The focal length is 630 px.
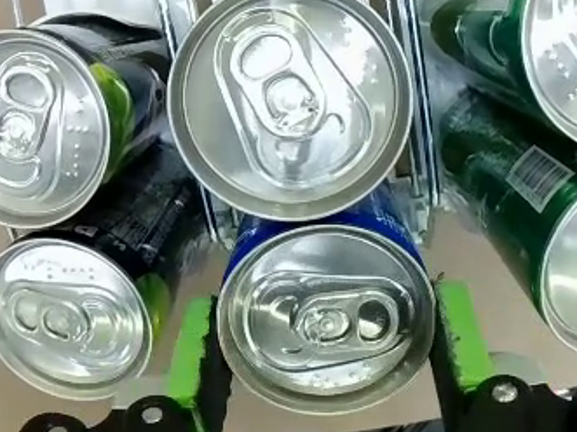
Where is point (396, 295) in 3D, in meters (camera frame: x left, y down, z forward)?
(-0.023, 0.017, 0.135)

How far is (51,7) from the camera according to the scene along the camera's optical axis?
24.9 cm

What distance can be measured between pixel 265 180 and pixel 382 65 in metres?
0.034

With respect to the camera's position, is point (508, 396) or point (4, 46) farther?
point (4, 46)

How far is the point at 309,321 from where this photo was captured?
13.5 cm

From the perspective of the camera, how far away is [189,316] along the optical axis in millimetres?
146

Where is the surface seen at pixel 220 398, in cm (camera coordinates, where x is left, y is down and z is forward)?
(1.4, 3.9, 13.1)

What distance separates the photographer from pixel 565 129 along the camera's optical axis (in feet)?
0.418

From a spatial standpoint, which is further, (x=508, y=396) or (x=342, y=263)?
(x=342, y=263)

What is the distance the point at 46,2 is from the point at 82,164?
5.41 inches

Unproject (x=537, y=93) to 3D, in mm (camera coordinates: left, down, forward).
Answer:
(-53, -25, 126)

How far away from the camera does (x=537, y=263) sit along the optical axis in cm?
14.0

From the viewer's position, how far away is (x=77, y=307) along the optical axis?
0.165m

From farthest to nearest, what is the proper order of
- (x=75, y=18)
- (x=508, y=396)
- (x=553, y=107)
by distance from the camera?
(x=75, y=18)
(x=553, y=107)
(x=508, y=396)

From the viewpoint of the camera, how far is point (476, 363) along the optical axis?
0.117 m

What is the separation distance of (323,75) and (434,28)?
12.8 cm

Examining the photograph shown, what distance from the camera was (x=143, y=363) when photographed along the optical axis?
6.67 inches

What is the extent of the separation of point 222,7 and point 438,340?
0.278 feet

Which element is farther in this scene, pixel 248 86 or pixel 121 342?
pixel 121 342

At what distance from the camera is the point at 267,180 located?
0.133 m

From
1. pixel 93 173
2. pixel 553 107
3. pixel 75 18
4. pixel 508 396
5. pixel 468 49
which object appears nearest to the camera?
pixel 508 396

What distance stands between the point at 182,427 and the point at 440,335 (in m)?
0.059

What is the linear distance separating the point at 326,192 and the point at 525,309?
0.209 meters
